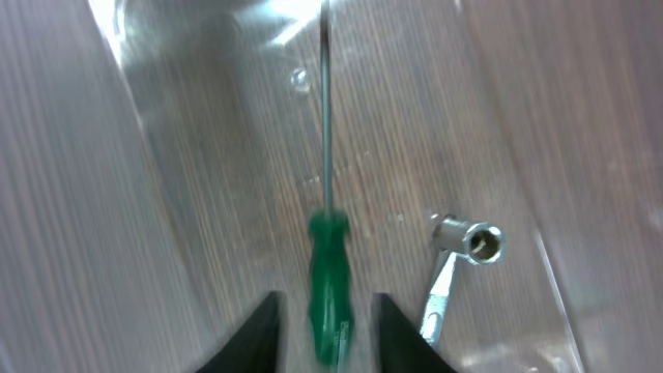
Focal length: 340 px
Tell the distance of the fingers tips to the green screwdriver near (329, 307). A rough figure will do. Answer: 3 inches.
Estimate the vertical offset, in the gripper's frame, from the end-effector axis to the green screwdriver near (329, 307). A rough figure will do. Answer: Down 2 inches.
